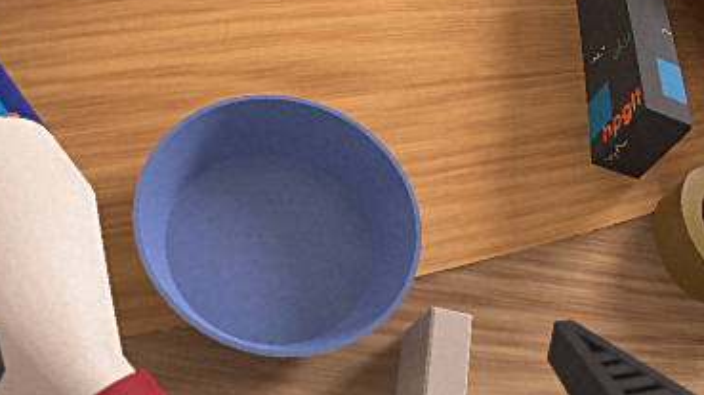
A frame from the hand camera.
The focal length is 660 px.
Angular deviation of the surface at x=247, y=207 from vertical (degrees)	90
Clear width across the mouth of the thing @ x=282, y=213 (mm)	78
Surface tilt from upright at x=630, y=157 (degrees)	0
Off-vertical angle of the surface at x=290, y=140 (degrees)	20
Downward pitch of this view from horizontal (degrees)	57
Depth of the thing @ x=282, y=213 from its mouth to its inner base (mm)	21
